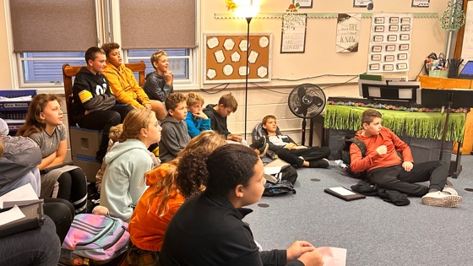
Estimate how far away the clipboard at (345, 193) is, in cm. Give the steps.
Edge pixels: (324, 189), (365, 196)
True size ≈ 37.4 cm
Size in the image = √((365 − 324)² + (196 − 189)²) = 42 px
Focal length ≈ 440 px
Depth = focal length × true size ÷ size in the image = 440 × 37.4 ÷ 42 = 391.8 cm
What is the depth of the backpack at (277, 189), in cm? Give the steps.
Edge pixels: (263, 192), (296, 191)
True size ≈ 30.0 cm
Size in the image = √((296 − 263)² + (192 − 191)²) = 33 px
Depth = focal length × true size ÷ size in the image = 440 × 30.0 ÷ 33 = 400.0 cm
